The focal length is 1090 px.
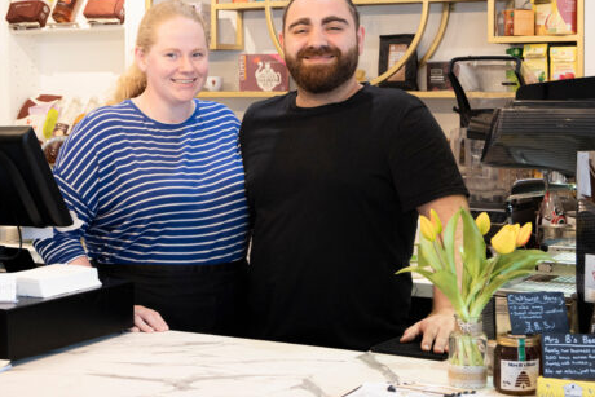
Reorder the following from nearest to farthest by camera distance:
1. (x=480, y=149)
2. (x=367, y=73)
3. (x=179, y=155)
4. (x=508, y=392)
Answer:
(x=508, y=392) → (x=179, y=155) → (x=480, y=149) → (x=367, y=73)

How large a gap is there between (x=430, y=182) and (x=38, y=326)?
3.71ft

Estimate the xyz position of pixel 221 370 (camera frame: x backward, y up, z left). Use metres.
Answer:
(-2.04, -0.32, 0.14)

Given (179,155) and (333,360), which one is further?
(179,155)

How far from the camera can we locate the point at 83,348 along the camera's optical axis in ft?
7.35

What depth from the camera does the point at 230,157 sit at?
288 centimetres

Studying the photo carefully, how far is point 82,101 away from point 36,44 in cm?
61

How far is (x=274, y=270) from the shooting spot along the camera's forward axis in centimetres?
289

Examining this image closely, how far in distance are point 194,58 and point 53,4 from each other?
140 inches

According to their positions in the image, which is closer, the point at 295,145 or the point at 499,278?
the point at 499,278

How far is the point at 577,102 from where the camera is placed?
2010 mm

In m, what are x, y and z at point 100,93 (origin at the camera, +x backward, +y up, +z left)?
(-6.15, 0.60, 1.13)

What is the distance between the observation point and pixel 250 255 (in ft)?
9.75

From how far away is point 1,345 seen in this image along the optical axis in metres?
2.06

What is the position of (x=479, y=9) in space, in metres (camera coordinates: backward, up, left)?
(-5.13, 0.88, -0.84)

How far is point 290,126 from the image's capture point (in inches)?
117

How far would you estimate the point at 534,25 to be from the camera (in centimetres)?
486

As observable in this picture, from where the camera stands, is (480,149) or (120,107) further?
(480,149)

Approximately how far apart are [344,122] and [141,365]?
3.50ft

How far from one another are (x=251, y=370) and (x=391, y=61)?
3.33m

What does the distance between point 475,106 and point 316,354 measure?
2.83 metres

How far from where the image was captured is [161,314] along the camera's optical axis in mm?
2712

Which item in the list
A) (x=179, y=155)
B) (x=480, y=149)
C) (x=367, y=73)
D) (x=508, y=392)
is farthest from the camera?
(x=367, y=73)
